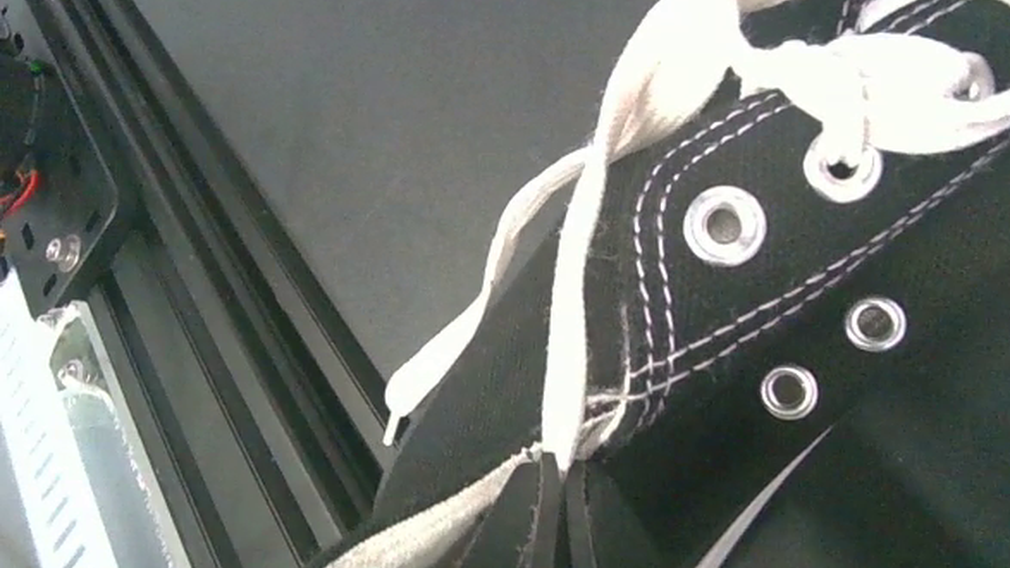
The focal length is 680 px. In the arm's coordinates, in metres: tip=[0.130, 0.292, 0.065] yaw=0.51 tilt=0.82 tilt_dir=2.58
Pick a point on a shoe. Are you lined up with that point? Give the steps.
Shoe: pixel (847, 138)
Spot straight below the gripper: (686, 473)
Error right in the image ≈ 0.042 m
Error up in the image ≈ 0.046 m
Image right, in the arm's axes = (cos(yaw), sin(yaw)) = (cos(0.51), sin(0.51)) = (0.873, 0.488)
Image up, in the arm's axes = (-sin(yaw), cos(yaw)) = (-0.488, 0.873)
Move = error right × image right + error up × image up = 0.042 × (0.873, 0.488) + 0.046 × (-0.488, 0.873) = (0.014, 0.061) m
New position = tip + move = (0.130, 0.292) + (0.014, 0.061) = (0.144, 0.353) m
Distance to move = √(0.014² + 0.061²) = 0.063 m
Lined up (within 0.02 m)? 0.063 ≥ 0.02, so no
